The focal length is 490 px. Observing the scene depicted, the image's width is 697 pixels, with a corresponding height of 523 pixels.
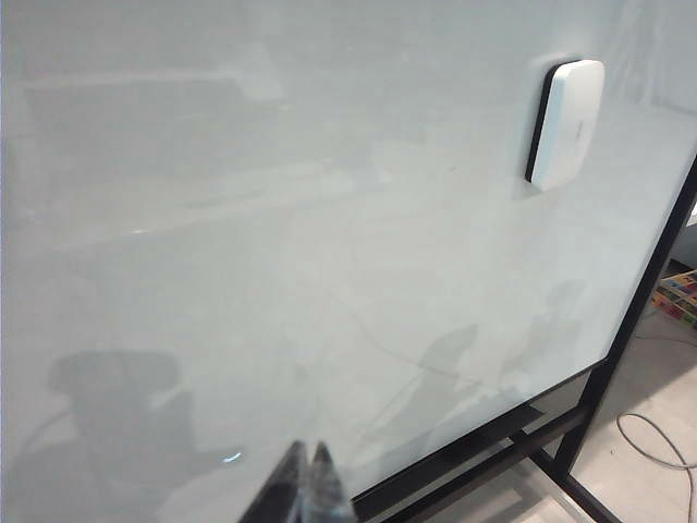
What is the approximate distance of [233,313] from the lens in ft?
1.329

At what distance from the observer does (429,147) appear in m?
0.439

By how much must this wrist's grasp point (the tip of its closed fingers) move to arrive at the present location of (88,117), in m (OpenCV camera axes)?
(-0.145, -0.121, 0.190)

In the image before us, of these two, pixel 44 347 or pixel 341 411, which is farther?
pixel 341 411

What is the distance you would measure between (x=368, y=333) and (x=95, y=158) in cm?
30.8

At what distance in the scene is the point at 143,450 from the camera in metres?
0.420

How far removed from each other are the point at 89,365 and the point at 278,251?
159mm

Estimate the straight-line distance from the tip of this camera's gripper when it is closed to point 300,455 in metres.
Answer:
0.484

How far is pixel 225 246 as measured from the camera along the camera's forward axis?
372 millimetres

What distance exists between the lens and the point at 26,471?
0.368m

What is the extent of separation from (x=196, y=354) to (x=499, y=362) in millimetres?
463

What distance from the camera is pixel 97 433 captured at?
1.271 feet

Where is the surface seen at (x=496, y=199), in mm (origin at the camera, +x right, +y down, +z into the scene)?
(148, -67, 528)

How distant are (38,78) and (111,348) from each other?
187mm

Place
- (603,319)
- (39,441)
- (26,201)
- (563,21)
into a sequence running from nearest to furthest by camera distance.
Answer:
(26,201), (39,441), (563,21), (603,319)

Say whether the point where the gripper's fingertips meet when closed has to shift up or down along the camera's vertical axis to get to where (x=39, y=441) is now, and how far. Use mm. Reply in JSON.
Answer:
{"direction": "down", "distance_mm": 93}

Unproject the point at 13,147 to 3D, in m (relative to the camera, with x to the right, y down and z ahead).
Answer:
(-0.188, -0.063, 0.271)

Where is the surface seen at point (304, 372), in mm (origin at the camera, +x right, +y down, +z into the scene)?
(-53, 108, 487)

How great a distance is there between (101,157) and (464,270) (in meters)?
0.385

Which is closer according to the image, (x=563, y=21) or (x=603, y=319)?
(x=563, y=21)

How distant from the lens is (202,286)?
0.377 meters

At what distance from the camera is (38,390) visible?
34.5 centimetres

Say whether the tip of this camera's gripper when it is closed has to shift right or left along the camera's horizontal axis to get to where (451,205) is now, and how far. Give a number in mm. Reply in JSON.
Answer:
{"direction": "right", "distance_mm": 102}

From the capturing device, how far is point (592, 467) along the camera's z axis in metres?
1.468

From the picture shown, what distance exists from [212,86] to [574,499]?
4.501 feet

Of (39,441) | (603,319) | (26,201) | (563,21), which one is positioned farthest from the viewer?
(603,319)

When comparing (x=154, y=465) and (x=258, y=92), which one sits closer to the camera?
(x=258, y=92)
